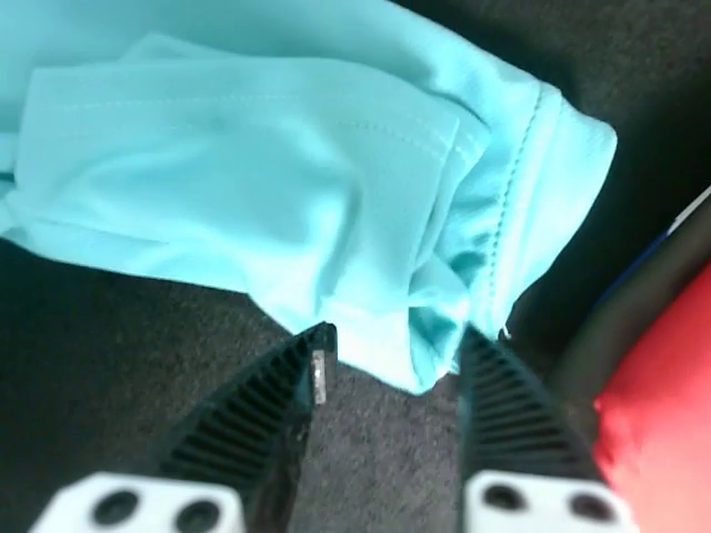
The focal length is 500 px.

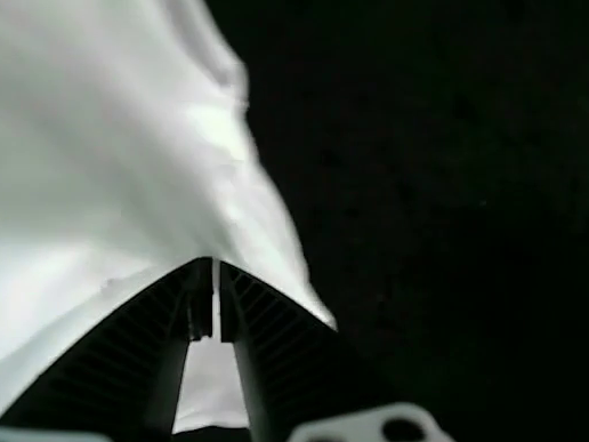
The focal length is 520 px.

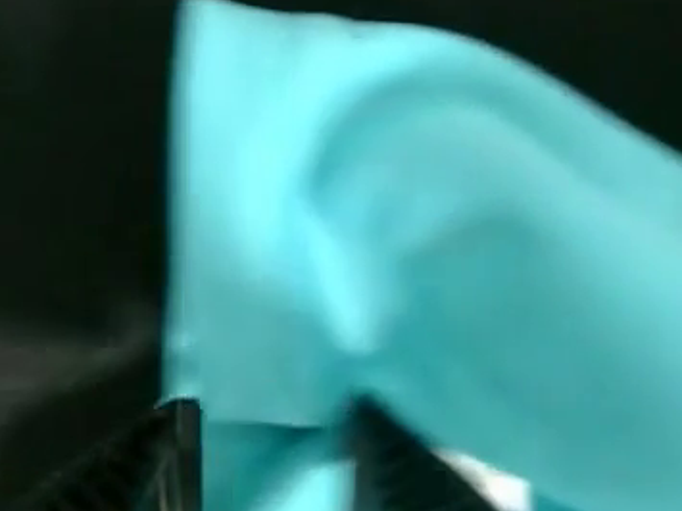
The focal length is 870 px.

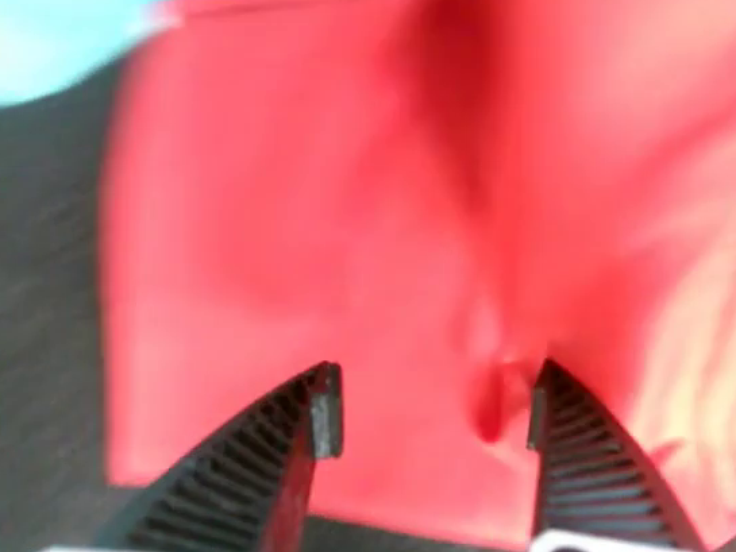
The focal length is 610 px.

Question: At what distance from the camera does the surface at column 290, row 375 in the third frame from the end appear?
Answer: 10.1 centimeters.

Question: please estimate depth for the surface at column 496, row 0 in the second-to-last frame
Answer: 12.4 centimeters.

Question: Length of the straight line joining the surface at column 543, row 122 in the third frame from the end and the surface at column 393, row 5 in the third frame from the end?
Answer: 4.9 centimeters.

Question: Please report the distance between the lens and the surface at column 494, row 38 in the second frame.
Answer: 12.9 centimeters.

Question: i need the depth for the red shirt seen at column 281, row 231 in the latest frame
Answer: 16.8 centimeters.

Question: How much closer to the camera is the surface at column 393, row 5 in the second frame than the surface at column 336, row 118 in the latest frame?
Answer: 3.4 centimeters.

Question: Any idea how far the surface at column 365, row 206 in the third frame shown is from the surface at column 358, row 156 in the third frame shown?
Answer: 0.7 centimeters.

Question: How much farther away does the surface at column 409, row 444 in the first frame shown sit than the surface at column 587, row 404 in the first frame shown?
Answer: 4.4 centimeters.

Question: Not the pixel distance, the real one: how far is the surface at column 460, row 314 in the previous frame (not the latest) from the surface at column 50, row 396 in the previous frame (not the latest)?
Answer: 6.5 centimeters.

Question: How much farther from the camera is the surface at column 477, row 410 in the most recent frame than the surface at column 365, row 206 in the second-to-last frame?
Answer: 4.7 centimeters.

